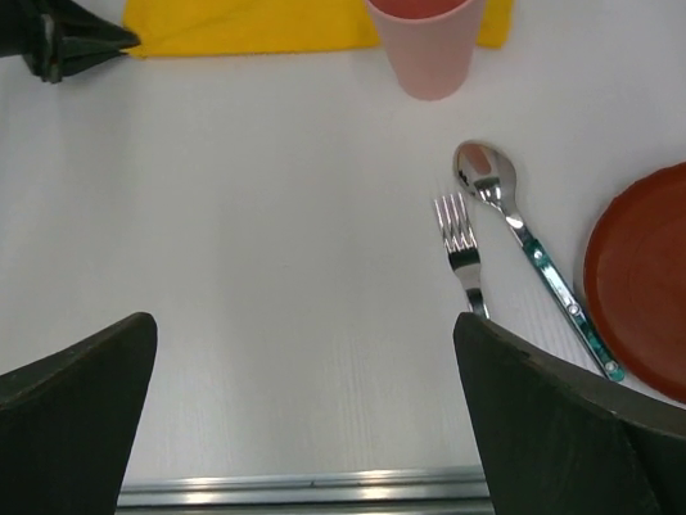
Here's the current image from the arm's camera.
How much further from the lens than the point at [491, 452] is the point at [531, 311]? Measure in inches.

10.5 inches.

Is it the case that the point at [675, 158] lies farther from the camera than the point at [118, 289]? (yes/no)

No.

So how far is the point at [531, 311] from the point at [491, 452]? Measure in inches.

11.3 inches.

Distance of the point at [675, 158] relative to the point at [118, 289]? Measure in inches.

18.9 inches.

